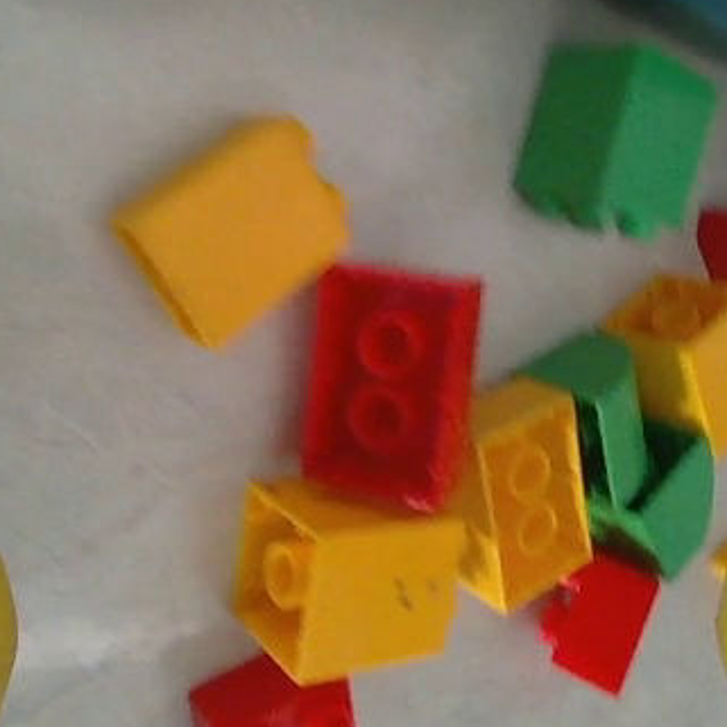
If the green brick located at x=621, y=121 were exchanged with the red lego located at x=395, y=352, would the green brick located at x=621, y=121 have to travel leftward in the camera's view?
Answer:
Yes.
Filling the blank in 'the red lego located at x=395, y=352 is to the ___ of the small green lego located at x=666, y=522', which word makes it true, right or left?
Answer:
Left.
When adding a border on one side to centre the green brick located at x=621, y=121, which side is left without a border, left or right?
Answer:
Left.
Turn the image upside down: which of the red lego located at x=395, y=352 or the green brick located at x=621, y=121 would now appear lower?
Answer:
The green brick.
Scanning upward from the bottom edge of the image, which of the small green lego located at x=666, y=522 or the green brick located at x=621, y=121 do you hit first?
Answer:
The small green lego.
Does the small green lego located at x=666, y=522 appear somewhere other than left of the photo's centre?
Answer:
Yes.
